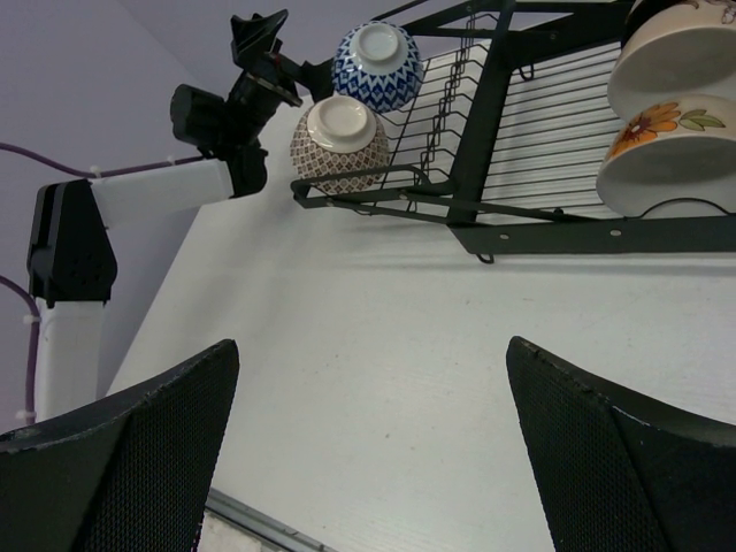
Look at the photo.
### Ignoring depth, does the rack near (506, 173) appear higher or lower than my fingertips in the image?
higher

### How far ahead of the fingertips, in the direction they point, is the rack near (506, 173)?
35.1 cm

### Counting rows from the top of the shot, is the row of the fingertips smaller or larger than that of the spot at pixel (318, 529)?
smaller

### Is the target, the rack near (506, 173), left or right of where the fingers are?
right

